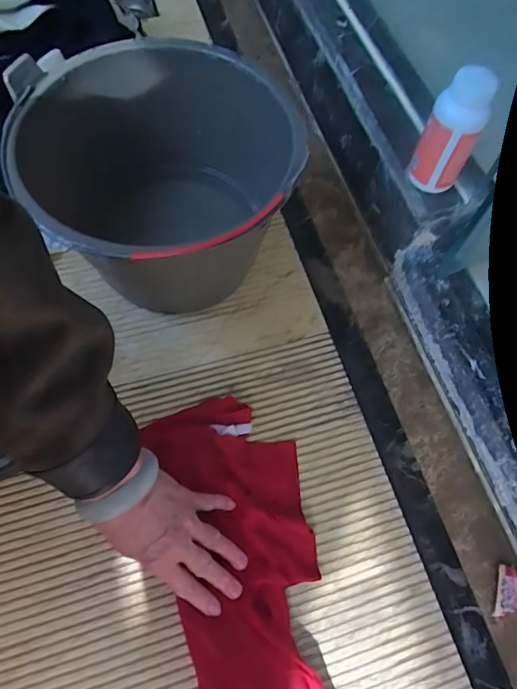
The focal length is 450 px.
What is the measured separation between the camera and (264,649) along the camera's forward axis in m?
0.38

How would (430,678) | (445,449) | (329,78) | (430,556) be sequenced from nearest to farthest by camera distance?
(430,678)
(430,556)
(445,449)
(329,78)

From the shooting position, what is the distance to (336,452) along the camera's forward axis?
0.48 meters

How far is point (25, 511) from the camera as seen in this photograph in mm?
428

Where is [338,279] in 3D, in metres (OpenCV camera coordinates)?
(0.106, -0.085, 0.599)

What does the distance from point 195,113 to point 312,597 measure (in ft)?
1.70

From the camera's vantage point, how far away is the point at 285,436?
0.48m

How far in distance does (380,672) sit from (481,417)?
26.2 cm

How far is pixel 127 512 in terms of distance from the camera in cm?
33.5

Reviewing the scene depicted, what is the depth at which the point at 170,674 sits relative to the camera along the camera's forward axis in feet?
1.27

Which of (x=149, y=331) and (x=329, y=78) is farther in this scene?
(x=329, y=78)

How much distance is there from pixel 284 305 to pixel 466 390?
22.4 centimetres

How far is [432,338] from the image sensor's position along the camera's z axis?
0.54 m

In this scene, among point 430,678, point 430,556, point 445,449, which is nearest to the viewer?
point 430,678

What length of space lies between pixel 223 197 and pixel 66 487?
1.329 ft

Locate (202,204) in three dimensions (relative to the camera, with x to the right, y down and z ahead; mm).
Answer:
(-73, -181, 584)

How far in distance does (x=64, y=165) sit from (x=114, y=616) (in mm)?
452

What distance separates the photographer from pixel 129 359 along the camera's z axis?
1.624 ft

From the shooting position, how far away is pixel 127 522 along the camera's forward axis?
1.109ft

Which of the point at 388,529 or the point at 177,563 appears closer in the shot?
the point at 177,563

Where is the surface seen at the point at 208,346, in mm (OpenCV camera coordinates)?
(-56, 3, 513)

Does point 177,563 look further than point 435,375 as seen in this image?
No

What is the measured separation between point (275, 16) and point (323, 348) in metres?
0.70
